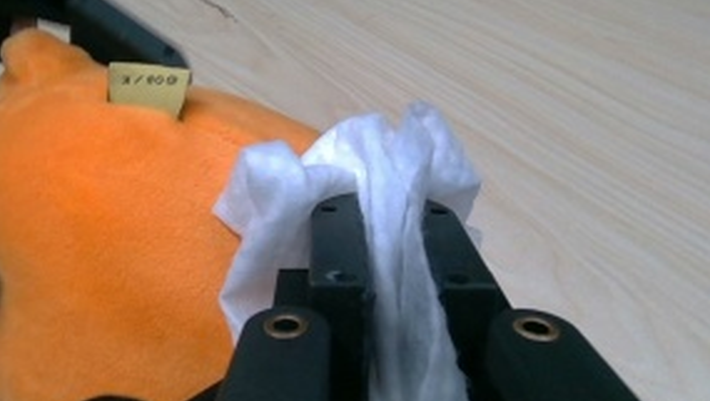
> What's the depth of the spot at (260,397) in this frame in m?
0.055
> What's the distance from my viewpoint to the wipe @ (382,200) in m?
0.097
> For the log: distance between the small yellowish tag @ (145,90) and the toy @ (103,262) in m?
0.043
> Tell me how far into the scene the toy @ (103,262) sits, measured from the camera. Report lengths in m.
0.091
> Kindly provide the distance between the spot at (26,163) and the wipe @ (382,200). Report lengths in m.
0.086
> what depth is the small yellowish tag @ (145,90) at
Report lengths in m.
0.117
